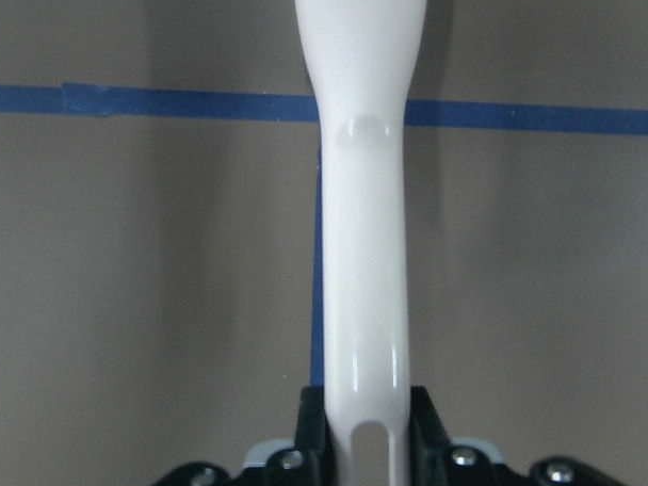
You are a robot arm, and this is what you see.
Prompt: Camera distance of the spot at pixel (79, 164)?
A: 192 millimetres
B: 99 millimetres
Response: A

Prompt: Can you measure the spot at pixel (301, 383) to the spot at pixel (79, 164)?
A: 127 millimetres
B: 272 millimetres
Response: A

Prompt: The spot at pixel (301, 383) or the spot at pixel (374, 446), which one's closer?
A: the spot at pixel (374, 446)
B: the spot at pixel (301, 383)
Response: A

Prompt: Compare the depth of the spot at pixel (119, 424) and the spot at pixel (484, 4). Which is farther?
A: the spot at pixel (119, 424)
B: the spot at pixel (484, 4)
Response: A

